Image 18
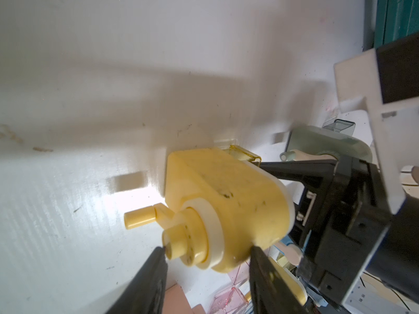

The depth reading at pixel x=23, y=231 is 4 in.
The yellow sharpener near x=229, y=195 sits 4 in from the camera.
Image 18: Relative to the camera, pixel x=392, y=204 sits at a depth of 5 in.
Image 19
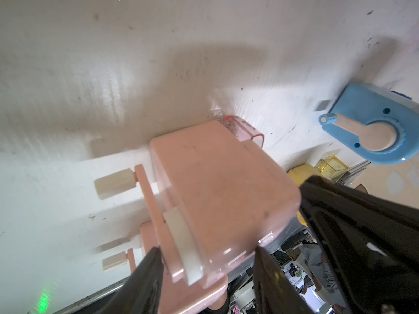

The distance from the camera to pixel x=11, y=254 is 5 in.
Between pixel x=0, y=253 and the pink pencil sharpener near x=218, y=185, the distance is 6 in.
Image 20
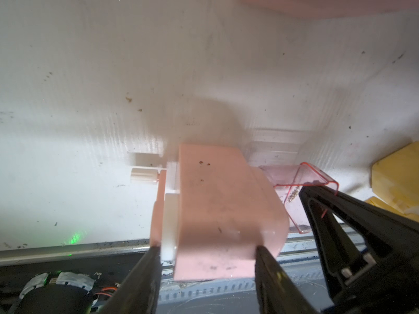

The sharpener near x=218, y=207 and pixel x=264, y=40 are 4 in apart.
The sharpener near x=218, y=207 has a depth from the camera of 4 in.
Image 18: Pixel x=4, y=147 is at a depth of 3 in.
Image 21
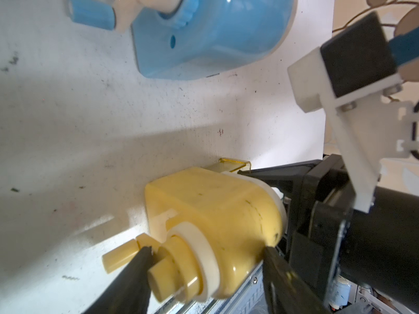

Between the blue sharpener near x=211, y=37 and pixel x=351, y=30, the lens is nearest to the blue sharpener near x=211, y=37.
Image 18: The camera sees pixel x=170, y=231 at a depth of 3 in.
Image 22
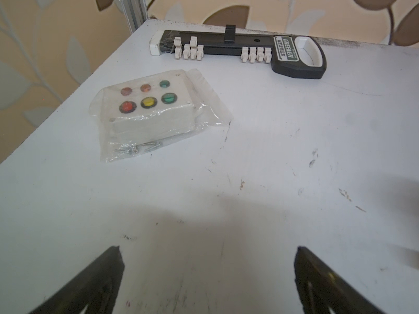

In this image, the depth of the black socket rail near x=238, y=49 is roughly 11 in.
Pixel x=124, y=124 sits 7 in from the camera.
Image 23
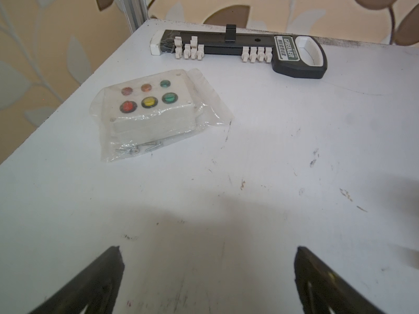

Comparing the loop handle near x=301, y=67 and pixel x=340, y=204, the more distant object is the loop handle near x=301, y=67.
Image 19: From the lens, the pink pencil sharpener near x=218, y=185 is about 4 in away.
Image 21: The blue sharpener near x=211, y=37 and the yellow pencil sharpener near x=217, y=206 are 3 in apart.
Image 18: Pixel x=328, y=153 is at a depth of 8 in.
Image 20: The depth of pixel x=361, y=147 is 7 in.
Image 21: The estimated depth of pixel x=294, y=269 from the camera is 4 in.
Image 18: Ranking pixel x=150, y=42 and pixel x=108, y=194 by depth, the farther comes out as pixel x=108, y=194.
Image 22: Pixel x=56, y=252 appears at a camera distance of 6 in.
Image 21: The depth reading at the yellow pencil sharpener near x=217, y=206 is 4 in.
